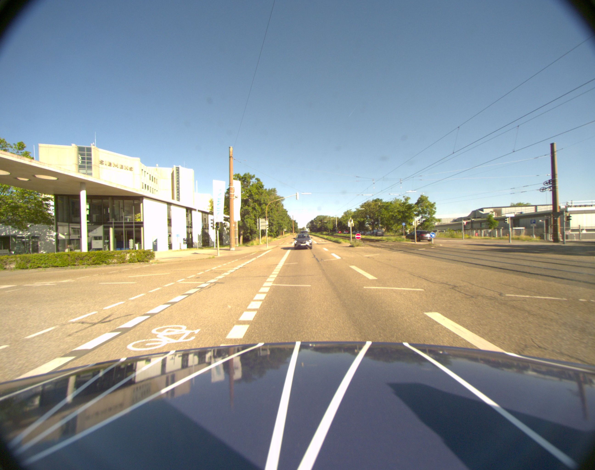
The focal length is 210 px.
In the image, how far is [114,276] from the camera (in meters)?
10.2

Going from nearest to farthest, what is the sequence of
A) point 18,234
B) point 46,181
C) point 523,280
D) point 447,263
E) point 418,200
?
point 523,280 → point 447,263 → point 46,181 → point 18,234 → point 418,200

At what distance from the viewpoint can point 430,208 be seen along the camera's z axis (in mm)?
48006

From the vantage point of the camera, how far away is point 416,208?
49.1m

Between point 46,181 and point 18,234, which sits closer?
point 46,181

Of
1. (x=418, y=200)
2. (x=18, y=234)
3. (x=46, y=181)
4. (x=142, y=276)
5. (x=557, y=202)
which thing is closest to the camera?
(x=142, y=276)

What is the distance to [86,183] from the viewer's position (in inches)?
852

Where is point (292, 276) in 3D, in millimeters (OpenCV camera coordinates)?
(-243, 1582, 8532)

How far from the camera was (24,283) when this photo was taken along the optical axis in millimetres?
9190

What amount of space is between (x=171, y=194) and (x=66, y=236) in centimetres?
5820

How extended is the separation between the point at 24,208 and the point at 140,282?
3140 cm

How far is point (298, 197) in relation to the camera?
85.4 ft

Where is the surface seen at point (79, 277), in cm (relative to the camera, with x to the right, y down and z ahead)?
(-1076, 196, 1027)

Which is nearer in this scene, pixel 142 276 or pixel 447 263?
pixel 142 276

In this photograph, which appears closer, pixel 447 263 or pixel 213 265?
pixel 447 263

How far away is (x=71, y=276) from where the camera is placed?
1038cm

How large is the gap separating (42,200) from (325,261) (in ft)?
140

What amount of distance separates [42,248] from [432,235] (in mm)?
57139

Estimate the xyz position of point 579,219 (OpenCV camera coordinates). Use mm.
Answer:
(50243, -3083, 37350)

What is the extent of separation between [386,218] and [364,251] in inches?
2183

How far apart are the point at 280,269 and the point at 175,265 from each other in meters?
7.58

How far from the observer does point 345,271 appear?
930 centimetres

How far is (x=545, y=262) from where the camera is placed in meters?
10.4
